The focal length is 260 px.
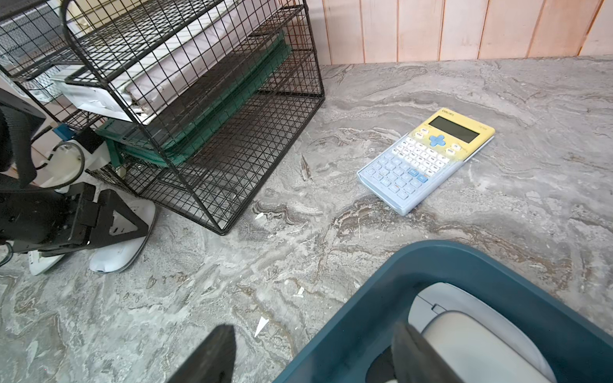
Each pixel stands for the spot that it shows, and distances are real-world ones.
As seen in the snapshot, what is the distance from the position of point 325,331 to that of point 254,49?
0.342 m

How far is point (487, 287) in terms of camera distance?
19.5 cm

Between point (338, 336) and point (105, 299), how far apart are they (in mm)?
323

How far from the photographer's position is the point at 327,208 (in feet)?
1.092

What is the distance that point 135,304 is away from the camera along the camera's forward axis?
328 millimetres

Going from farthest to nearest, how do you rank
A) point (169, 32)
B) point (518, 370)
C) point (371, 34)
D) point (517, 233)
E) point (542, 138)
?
point (371, 34) > point (542, 138) > point (517, 233) > point (169, 32) > point (518, 370)

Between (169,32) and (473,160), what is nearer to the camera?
(169,32)

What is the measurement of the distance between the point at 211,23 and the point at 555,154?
41.3 centimetres

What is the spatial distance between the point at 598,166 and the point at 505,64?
0.215m

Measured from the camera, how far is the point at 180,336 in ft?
0.938

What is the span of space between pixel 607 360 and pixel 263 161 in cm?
39.2

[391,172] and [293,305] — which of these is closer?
[293,305]

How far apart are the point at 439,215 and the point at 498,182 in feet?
0.258

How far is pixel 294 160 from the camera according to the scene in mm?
406

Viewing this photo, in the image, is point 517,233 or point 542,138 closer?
point 517,233

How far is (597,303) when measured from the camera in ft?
0.664

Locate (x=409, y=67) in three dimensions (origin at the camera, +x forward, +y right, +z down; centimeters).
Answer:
(46.5, 18.8, -21.0)

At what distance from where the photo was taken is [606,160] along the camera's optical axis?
268 millimetres

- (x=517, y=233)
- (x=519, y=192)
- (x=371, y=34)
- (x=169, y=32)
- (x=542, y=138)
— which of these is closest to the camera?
(x=169, y=32)

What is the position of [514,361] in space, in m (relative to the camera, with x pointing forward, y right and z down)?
(0.154, 0.126, 0.096)

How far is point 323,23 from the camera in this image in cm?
52.6

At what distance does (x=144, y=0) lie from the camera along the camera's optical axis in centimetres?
39.3

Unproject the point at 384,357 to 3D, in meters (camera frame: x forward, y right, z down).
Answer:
(0.206, 0.063, 0.124)
